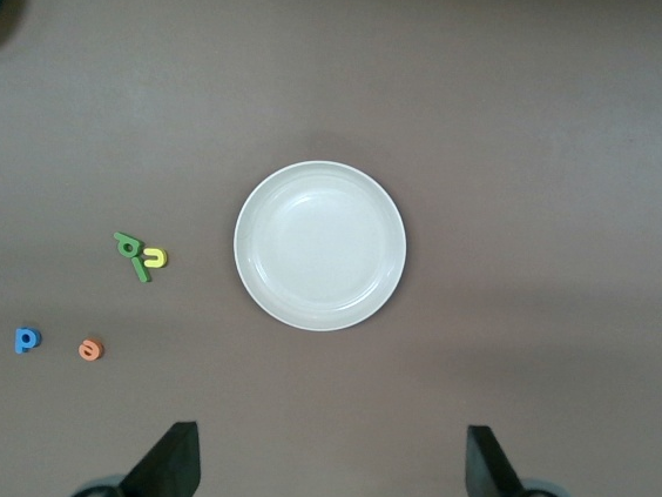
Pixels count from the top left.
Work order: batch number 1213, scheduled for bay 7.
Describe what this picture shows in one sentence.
A round white plate sits on a plain greyish-brown surface with a few small colourful letter-shaped pieces to its left, and two dark gripper fingers show at the bottom edge.
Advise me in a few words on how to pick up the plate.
Grip its rim gently, keeping it level.
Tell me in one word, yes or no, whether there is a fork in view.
No
Relative move from jaws to the beige plate at column 321, row 247? Answer in a sentence.
The hand-frame displacement from the fingertips to the beige plate at column 321, row 247 is 0.040 m to the left, 0.042 m up and 0.390 m forward.
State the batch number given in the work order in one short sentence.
The batch number is 1213.
